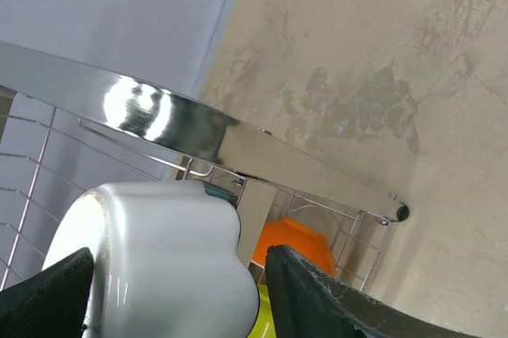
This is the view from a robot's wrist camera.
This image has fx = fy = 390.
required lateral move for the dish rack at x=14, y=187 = Left
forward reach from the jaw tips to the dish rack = 26 centimetres
